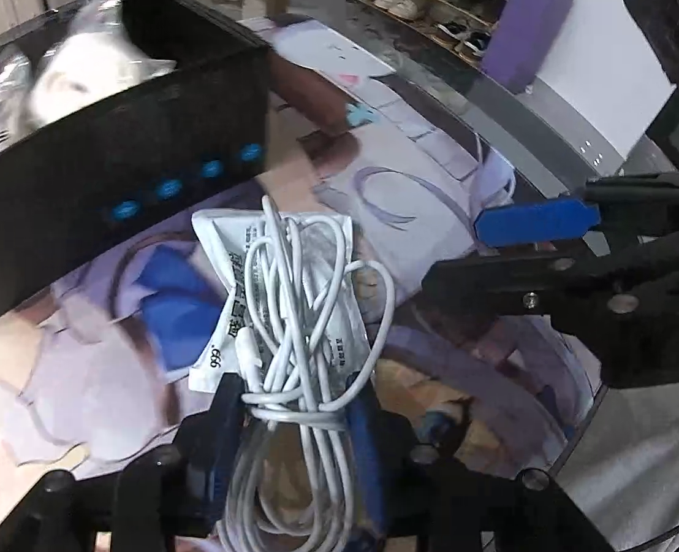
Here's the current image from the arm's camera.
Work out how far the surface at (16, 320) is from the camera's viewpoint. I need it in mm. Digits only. 120
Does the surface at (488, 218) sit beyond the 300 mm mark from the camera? No.
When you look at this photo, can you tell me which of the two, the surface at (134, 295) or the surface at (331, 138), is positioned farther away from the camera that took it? surface at (331, 138)
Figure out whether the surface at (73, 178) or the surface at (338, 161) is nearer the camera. surface at (73, 178)
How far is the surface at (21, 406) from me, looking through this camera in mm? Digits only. 104
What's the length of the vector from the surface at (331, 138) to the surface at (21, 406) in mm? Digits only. 208
